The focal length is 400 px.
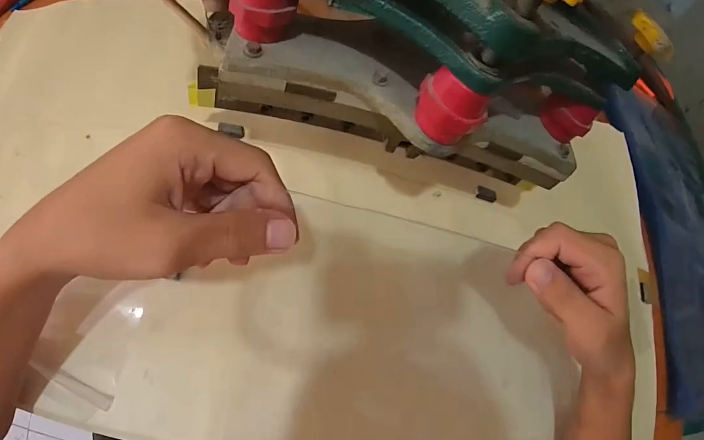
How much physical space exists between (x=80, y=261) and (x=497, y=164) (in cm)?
27.3

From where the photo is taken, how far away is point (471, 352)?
13.02 inches

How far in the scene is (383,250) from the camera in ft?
1.127

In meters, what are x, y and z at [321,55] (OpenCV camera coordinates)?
(-0.015, -0.103, 0.235)

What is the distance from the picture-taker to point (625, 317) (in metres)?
0.209

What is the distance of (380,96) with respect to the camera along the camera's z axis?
0.769 feet

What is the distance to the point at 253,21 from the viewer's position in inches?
8.05

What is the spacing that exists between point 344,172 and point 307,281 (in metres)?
0.107

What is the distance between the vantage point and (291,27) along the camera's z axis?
0.231 meters

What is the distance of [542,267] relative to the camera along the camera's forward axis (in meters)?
0.207

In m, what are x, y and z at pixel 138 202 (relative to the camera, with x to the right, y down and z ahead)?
(-0.081, -0.009, 0.139)

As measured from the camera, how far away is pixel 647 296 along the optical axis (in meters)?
0.457

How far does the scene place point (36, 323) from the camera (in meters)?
0.169

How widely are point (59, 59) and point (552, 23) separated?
1.460 feet

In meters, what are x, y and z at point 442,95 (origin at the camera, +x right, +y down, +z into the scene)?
(0.049, -0.066, 0.201)
